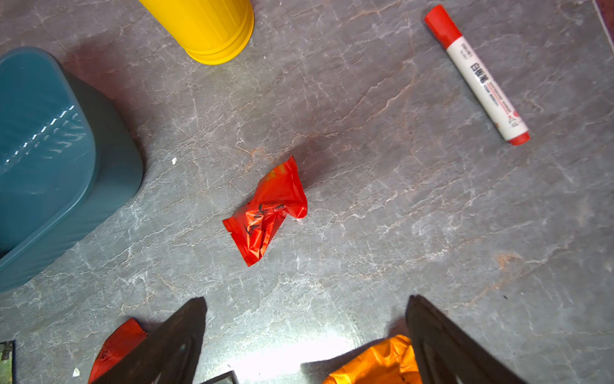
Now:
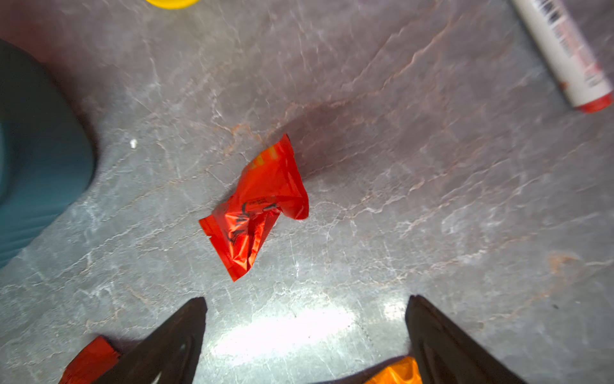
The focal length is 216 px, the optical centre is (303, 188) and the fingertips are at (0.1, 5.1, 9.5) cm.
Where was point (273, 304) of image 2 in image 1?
[277, 292]
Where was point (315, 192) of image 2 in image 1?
[313, 201]
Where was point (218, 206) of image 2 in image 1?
[238, 210]
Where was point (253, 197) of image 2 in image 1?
[267, 199]
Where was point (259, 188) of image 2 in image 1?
[271, 194]
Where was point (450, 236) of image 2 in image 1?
[419, 237]
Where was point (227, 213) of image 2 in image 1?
[247, 211]
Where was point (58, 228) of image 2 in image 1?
[107, 226]
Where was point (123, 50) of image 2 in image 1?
[172, 92]
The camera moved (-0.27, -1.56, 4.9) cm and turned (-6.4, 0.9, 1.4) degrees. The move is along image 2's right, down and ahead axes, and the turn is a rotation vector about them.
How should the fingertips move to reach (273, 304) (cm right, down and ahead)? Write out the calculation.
Same point in image 1: (277, 292)
Lens distortion: small
With the camera's turn undone = (277, 292) rotated by (6.4, -0.9, -1.4) degrees = (277, 264)
Disparity in y = 264 - 304 = -40 px
Pixels from centre = 264 - 188 = 76 px
Depth = (focal length * move down - pixels from centre * move ahead) / disparity = (216 * (-1.56) - 76 * 4.9) / (-40) = (-336.96 - 372.4) / (-40) = -709.36 / (-40) = 17.7 cm
Right of the camera ≈ -2.4 cm
Down from the camera ≈ 8.9 cm
Offset = (right, down, depth) - fingertips = (-2.4, 8.9, 17.7) - (0.1, 5.1, 9.5) = (-2.5, 3.8, 8.2) cm
Would the fingertips close on that exact spot? no
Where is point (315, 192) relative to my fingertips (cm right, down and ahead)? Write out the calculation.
Same point in image 1: (313, 201)
Lens distortion: small, but non-square pixels can throw off triangulation
Estimated depth ≈ 17.3 cm
Right of the camera = (x - centre x) * depth / focal length = (315 - 303) * 17.3 / 216 = 1.0 cm
Down from the camera = (y - centre y) * depth / focal length = (192 - 188) * 17.3 / 216 = 0.3 cm
Offset = (right, down, depth) - fingertips = (1.0, 0.3, 17.3) - (0.1, 5.1, 9.5) = (0.9, -4.8, 7.8) cm
Would the fingertips close on that exact spot? no
